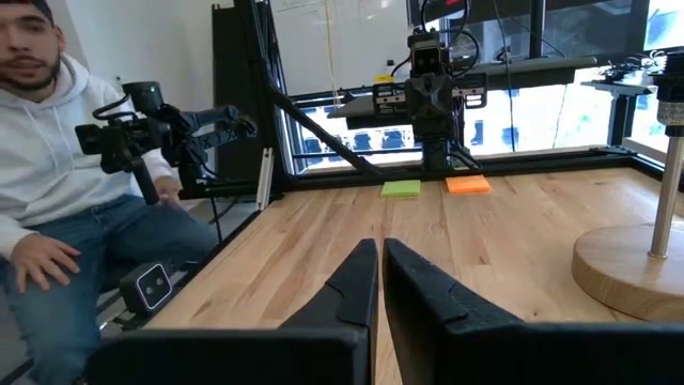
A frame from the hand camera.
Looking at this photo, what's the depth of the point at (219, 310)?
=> Somewhere near 16.2 in.
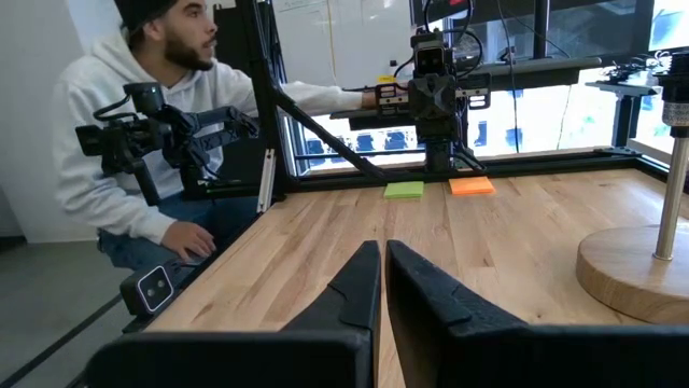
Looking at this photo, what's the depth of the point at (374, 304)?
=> Somewhere near 2.6 in.
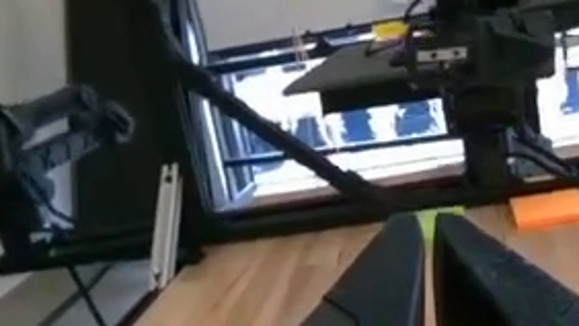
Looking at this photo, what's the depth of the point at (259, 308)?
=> Somewhere near 24.7 in.
